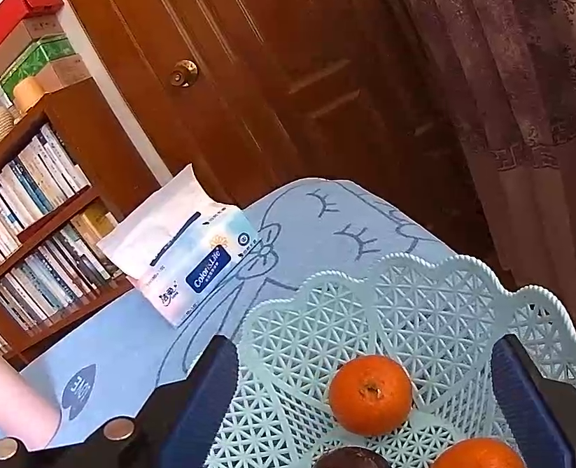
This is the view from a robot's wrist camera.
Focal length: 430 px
Q: Pick the farther one: the spot at pixel (240, 130) or the spot at pixel (453, 8).
A: the spot at pixel (240, 130)
Q: How far does the spot at pixel (311, 122) lie from the point of view of this shot (metres)? No need to be exact.
A: 1.14 m
Q: Where along the depth axis is the spot at pixel (559, 257), counting from the camera (metres)? No need to be exact.
A: 0.76 m
Q: What's the distance from my viewpoint to the spot at pixel (306, 441) (metres)? No need to be exact.
A: 0.22 m
Q: I'd like the distance from the camera to the spot at pixel (10, 255). In metres, please. No need to be exact.
A: 1.18 m
Q: Along the viewing direction, how far away is the spot at pixel (392, 130) (metres)? No need to be exact.
A: 1.13 m
Q: The spot at pixel (240, 130) to the spot at pixel (453, 8), how far (metres)? No need to be exact.
A: 0.69 m
